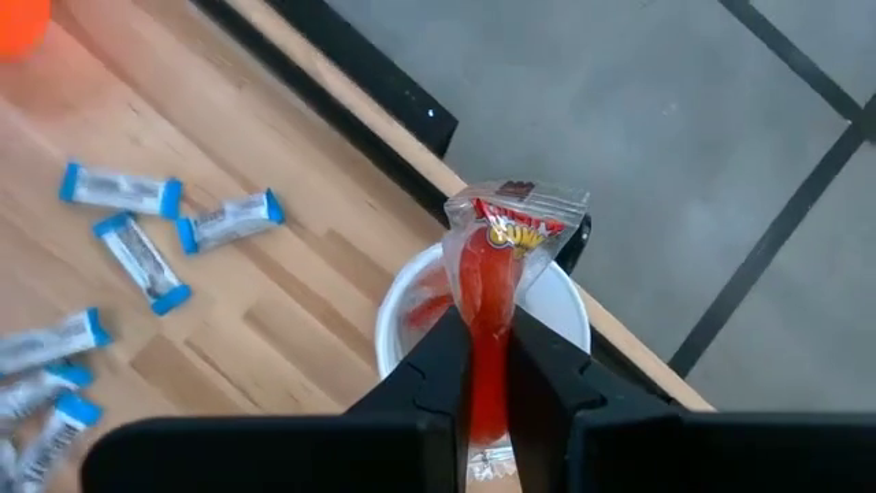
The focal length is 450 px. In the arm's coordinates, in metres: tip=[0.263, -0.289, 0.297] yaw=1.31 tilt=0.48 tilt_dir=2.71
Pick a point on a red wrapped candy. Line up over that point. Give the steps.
Red wrapped candy: pixel (494, 281)
Spot straight below the gripper: (431, 303)
Error right in the image ≈ -0.002 m
Error up in the image ≈ 0.009 m
Image right, in the arm's axes = (cos(yaw), sin(yaw)) = (cos(1.31), sin(1.31)) = (0.258, 0.966)
Image up, in the arm's axes = (-sin(yaw), cos(yaw)) = (-0.966, 0.258)
Move = error right × image right + error up × image up = -0.002 × (0.258, 0.966) + 0.009 × (-0.966, 0.258) = (-0.009, 0.000) m
Target = tip + move = (0.263, -0.289) + (-0.009, 0.000) = (0.254, -0.289) m
Distance to move = √((-0.009)² + 0.000²) = 0.009 m
Already lined up (within 0.02 m)? 0.009 < 0.02, so yes
